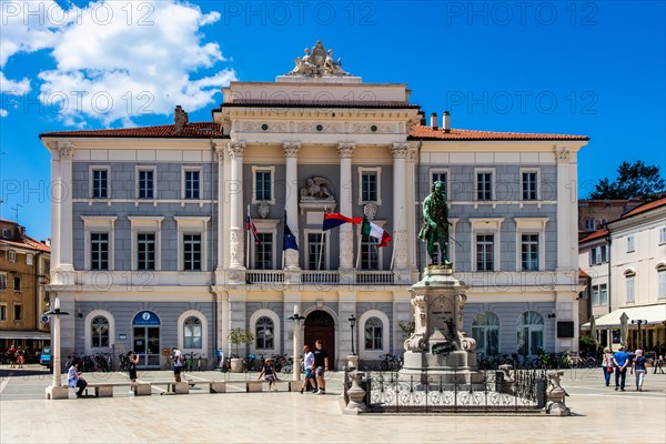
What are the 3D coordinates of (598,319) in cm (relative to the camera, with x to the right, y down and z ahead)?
(1834, 670, 7288)

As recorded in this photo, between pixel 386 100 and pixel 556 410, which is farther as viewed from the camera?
pixel 386 100

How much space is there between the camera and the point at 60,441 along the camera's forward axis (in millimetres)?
22500

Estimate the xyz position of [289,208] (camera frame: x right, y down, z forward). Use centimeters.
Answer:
(-236, -75, 5694)

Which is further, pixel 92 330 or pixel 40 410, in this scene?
pixel 92 330

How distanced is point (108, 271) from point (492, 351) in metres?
21.2

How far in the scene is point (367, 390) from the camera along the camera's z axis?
94.0 ft

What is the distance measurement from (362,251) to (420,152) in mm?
6376

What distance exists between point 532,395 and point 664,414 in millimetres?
3581

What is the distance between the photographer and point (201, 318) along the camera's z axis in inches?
2258

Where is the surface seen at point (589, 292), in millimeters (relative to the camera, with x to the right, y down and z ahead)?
(19343, 5306, 79500)

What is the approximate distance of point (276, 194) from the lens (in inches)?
2277

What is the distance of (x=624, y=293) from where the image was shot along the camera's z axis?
70375mm

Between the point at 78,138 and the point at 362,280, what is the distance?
17101mm

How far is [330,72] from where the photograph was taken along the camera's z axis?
5841 centimetres

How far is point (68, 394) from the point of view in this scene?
36281mm

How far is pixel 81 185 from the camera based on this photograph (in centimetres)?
5703

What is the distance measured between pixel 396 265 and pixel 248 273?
26.3 ft

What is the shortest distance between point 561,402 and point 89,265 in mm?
34151

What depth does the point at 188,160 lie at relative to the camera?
190 ft
